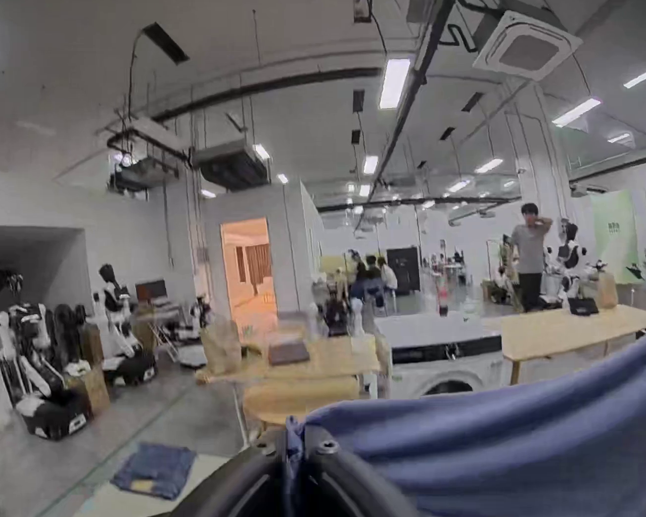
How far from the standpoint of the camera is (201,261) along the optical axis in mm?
5820

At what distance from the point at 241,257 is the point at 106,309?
392.7cm

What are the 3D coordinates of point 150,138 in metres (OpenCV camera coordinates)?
(-2.465, -1.906, 3.472)

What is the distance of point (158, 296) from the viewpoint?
15.531 feet

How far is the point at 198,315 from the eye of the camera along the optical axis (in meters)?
3.327

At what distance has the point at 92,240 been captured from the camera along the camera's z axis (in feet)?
11.966

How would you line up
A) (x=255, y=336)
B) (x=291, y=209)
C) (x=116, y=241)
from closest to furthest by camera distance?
1. (x=255, y=336)
2. (x=116, y=241)
3. (x=291, y=209)

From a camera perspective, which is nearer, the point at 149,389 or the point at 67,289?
the point at 149,389

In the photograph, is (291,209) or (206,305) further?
(291,209)

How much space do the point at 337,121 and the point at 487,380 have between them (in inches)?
306.15

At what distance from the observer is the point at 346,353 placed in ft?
4.828

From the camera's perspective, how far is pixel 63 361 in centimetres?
284.1

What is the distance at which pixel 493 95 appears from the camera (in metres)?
5.741

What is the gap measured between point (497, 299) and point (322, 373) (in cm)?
585.6

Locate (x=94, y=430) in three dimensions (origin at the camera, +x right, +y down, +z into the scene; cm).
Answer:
(-201.9, 145.4, 158.9)

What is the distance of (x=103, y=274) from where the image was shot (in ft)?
9.051

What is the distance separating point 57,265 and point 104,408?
10.408 ft

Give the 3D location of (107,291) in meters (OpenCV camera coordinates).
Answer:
(-2.594, 0.303, 2.727)

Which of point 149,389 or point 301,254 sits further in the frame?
point 301,254

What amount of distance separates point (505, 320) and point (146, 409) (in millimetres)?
3207

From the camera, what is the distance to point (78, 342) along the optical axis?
9.674ft

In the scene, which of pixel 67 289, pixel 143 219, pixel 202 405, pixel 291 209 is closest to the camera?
pixel 202 405

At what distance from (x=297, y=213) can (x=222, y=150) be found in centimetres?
217.3
